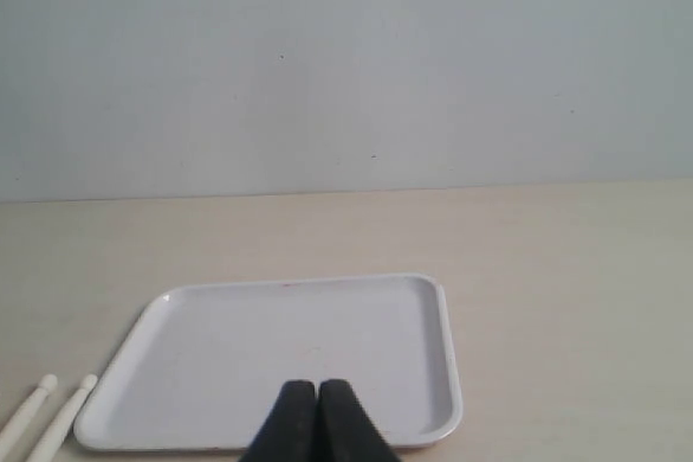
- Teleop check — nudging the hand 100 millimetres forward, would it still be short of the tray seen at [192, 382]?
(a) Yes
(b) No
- a
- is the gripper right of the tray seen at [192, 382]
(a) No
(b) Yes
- b
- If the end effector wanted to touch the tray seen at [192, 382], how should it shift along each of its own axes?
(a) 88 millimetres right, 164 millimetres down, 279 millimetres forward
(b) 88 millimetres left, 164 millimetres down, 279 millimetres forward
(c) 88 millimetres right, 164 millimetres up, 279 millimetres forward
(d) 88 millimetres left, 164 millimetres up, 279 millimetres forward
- b
